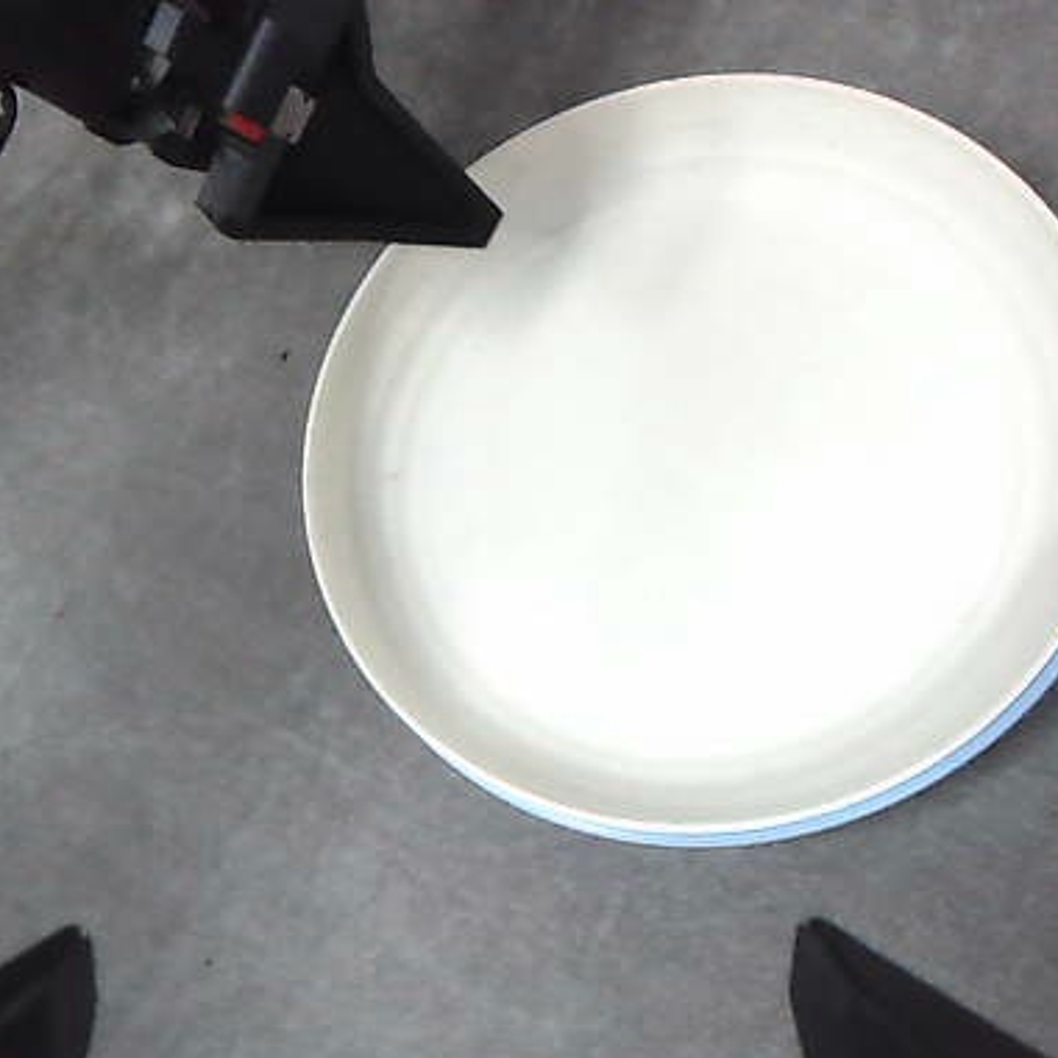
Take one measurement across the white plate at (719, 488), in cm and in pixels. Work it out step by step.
True size ≈ 20.5 cm
Opposite edges: (438, 749), (1013, 174)
Apparent size = √((1013 - 438)² + (749 - 174)²) = 813 px
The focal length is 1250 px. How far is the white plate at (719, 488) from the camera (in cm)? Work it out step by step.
Distance from the camera = focal length × true size / apparent size = 1250 × 20.5 / 813 = 31.5 cm
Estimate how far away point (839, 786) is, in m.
0.294
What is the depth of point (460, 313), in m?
0.378
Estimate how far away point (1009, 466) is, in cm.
31.4
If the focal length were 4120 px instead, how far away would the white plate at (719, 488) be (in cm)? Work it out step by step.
Distance from the camera = focal length × true size / apparent size = 4120 × 20.5 / 813 = 103.9 cm
